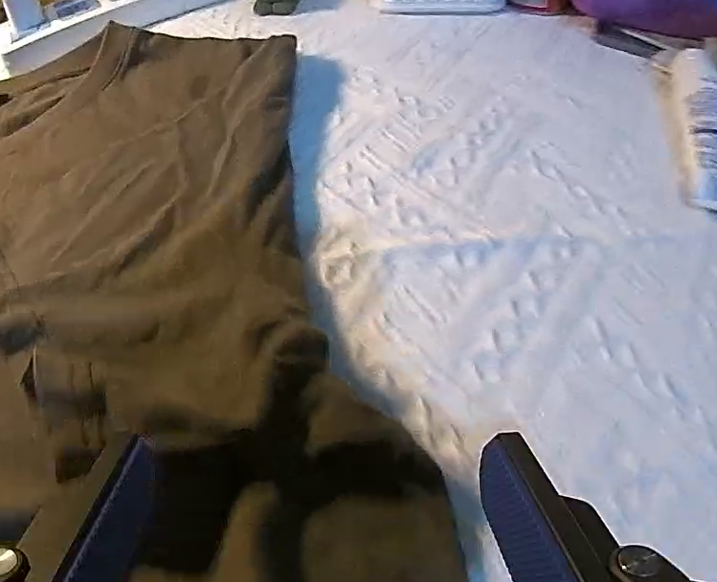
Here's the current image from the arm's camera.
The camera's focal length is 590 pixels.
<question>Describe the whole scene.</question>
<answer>A wrinkled brown garment lies on the left side of a white cloth with a raised pattern. The two dark fingers of a gripper reach in from the bottom of the view. Several other items are partly visible along the top and right edges, including something purple in the top right corner.</answer>
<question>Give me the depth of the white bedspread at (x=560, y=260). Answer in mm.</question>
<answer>239 mm</answer>
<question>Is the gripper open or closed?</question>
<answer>The gripper is open, with its two fingers spread apart.</answer>
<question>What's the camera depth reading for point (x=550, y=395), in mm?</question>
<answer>199 mm</answer>
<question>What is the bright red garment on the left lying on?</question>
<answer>The garment on the left is brown rather than bright red, and it is lying on a white textured cloth.</answer>
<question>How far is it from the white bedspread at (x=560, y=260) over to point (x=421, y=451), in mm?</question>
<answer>110 mm</answer>
